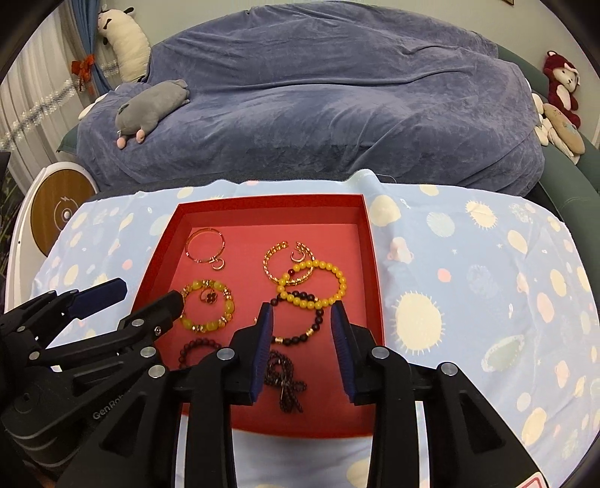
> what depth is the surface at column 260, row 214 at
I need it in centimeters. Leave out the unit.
29.0
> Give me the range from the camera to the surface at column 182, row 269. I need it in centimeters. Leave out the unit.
27.3
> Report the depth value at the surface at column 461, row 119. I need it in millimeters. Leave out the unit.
609
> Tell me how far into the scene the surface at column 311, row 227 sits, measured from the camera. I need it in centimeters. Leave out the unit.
29.4
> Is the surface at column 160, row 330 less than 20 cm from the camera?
Yes.
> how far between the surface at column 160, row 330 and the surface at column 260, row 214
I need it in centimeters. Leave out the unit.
20.7
